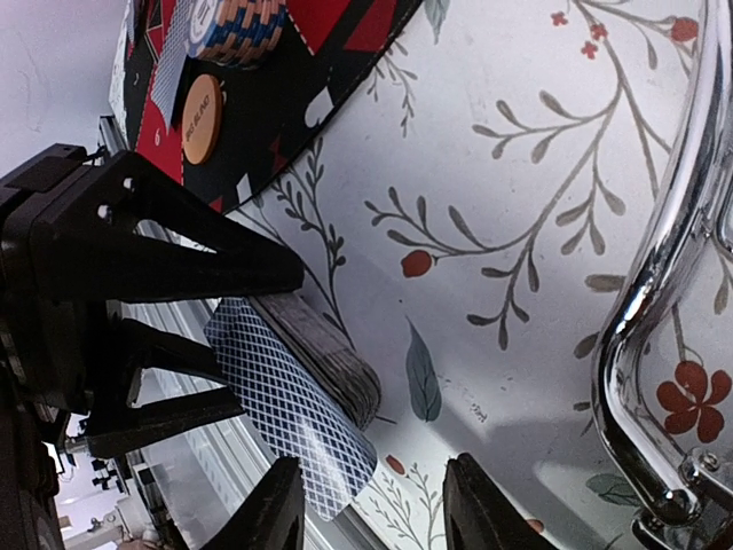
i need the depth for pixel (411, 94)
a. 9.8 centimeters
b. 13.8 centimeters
a. 9.8 centimeters
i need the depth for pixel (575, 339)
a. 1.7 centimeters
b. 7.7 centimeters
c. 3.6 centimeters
b. 7.7 centimeters
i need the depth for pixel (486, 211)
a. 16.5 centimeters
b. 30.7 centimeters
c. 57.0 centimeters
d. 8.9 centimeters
d. 8.9 centimeters
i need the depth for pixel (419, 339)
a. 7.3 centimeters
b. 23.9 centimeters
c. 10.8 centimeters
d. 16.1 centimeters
c. 10.8 centimeters
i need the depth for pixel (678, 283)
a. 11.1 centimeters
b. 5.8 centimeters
b. 5.8 centimeters
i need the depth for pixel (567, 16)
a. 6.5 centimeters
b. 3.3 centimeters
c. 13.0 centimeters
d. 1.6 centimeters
a. 6.5 centimeters
